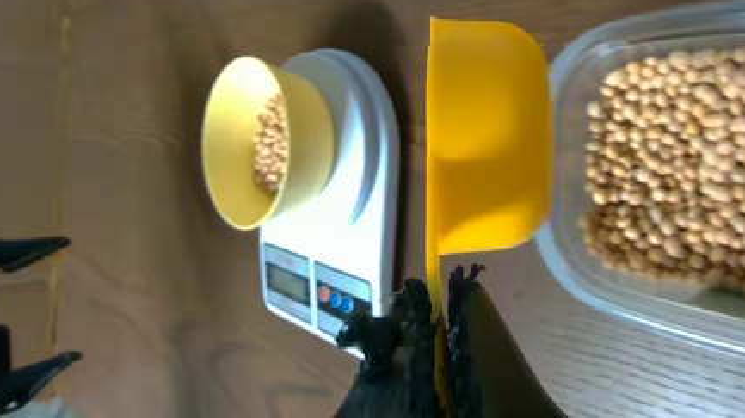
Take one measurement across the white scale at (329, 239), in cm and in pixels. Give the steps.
True span: about 21.9 cm
Opposite edges: (322, 337), (337, 50)
Span in pixels = sqrt((337 - 322)^2 + (337 - 50)^2) = 287 px
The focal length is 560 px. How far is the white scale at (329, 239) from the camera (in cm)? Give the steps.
Distance = focal length * true span / span in pixels = 560 * 21.9 / 287 = 42.7 cm
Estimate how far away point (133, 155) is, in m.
0.747
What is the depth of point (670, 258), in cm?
22.4
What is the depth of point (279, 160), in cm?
41.0
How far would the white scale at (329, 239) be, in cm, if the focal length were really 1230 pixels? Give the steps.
Distance = focal length * true span / span in pixels = 1230 * 21.9 / 287 = 93.9 cm
